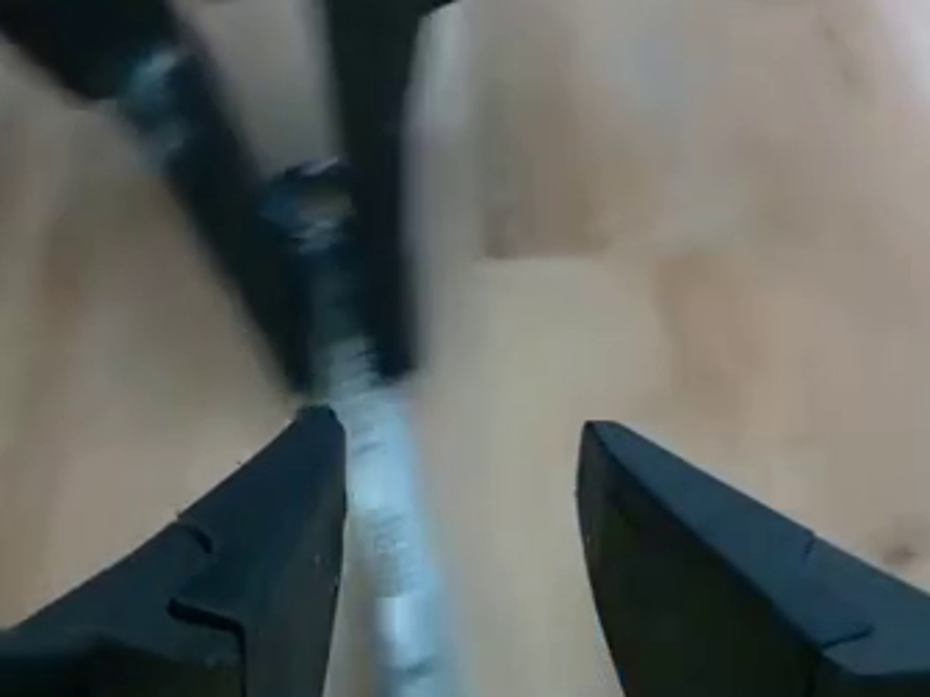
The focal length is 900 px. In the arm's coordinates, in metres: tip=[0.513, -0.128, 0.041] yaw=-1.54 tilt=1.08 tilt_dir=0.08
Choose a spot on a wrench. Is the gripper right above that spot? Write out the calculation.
Wrench: pixel (380, 466)
Where the gripper would land: (470, 567)
Gap right in the image ≈ -0.013 m
Gap up in the image ≈ 0.015 m
Image right, in the arm's axes = (cos(yaw), sin(yaw)) = (cos(-1.54), sin(-1.54)) = (0.031, -1.000)
Image up, in the arm's axes = (-sin(yaw), cos(yaw)) = (1.000, 0.031)
Move = gap right × image right + gap up × image up = -0.013 × (0.031, -1.000) + 0.015 × (1.000, 0.031) = (0.015, 0.013) m
Target = tip + move = (0.513, -0.128) + (0.015, 0.013) = (0.528, -0.115) m
Length of the move = √(0.015² + 0.013²) = 0.01985 m
Lined up (within 0.02 m)? 0.01985 < 0.02, so yes
